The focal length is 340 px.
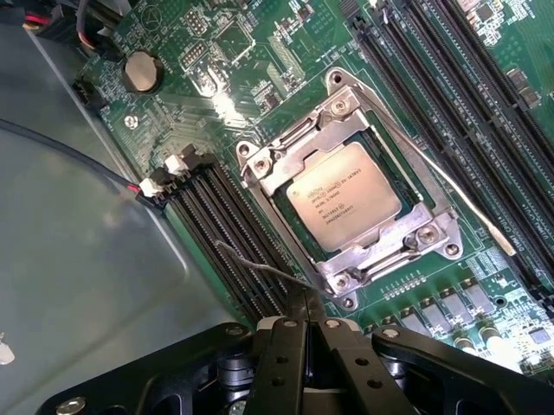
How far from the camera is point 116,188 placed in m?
0.182

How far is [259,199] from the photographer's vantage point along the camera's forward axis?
0.578 ft

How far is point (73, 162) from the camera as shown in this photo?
167 mm

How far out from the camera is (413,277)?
16.3 centimetres

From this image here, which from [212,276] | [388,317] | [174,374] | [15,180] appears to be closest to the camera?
[174,374]

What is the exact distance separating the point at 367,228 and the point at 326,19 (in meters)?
0.097

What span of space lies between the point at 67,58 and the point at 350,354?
8.76 inches

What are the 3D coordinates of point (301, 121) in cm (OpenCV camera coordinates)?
(1.2, -4.2, 15.9)

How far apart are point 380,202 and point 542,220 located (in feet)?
0.217

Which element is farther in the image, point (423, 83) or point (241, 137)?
point (241, 137)

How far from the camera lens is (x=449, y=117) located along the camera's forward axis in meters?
0.144

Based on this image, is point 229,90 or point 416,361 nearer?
point 416,361

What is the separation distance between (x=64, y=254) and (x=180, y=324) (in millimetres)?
62

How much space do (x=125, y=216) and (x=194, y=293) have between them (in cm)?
5.5

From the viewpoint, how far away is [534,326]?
0.500 feet

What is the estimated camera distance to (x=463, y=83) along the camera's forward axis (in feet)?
0.457

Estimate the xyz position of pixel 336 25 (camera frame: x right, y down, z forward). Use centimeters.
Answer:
(2.7, -8.4, 15.2)

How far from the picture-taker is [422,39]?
14.0cm

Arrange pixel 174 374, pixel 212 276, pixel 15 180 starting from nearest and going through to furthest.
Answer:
pixel 174 374
pixel 15 180
pixel 212 276

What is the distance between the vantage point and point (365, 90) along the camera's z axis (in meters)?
0.152

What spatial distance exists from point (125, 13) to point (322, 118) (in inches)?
5.41

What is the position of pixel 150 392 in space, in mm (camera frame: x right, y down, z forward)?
(-29, 42, 78)

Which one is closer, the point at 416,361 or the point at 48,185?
the point at 416,361
